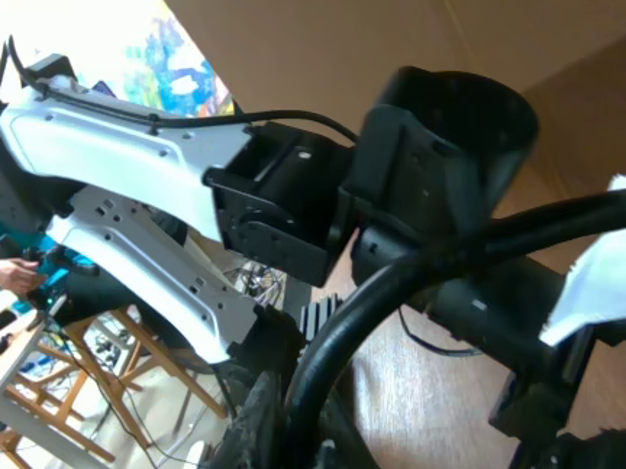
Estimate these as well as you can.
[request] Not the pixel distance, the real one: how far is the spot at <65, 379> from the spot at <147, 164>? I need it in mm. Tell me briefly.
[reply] Straight line: 2678 mm.
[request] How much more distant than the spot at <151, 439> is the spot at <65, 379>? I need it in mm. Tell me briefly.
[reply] The spot at <65, 379> sits 413 mm further back.
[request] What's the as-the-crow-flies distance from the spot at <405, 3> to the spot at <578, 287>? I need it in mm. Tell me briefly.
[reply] 724 mm or so.
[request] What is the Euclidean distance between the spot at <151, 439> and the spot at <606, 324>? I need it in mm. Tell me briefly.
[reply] roughly 2258 mm
